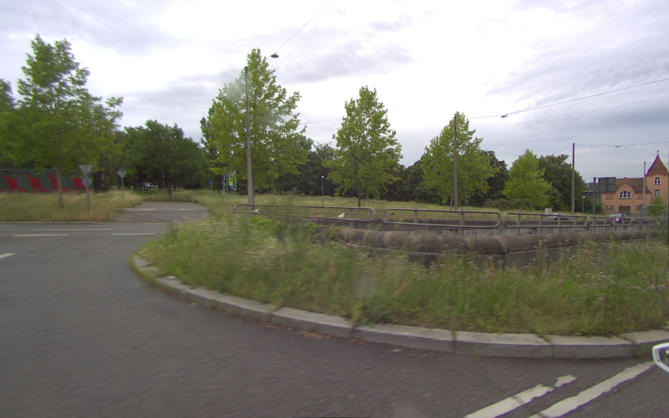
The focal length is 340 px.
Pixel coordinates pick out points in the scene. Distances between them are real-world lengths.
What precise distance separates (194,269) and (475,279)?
175 inches

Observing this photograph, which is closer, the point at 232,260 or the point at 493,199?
the point at 232,260

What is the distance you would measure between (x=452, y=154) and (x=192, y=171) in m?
40.4

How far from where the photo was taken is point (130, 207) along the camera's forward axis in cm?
2985

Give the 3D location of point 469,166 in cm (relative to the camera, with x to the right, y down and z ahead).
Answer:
(1652, -540, 4280)

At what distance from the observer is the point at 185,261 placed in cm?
630

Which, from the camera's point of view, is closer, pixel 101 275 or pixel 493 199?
pixel 101 275

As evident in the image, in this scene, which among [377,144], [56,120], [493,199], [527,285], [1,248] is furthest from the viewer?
[493,199]

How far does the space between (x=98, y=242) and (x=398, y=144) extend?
32.5 m

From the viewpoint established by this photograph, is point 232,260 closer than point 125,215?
Yes

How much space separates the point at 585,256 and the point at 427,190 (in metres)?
61.1

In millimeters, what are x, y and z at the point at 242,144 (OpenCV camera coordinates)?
(-9208, -6283, 33447)

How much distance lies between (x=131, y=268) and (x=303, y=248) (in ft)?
13.6

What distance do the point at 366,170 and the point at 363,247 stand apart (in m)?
30.4

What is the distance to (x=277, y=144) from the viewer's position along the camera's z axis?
30.2 m

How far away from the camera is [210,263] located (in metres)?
5.83

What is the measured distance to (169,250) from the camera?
7.51 meters

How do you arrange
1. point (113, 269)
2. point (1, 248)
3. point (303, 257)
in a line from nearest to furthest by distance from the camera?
1. point (303, 257)
2. point (113, 269)
3. point (1, 248)

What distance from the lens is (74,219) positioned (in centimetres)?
2146

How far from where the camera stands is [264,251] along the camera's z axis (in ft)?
18.0

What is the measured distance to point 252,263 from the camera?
5189mm

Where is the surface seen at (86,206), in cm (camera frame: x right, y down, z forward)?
(-1874, -34, 2568)

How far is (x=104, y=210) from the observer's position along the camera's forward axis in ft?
77.8
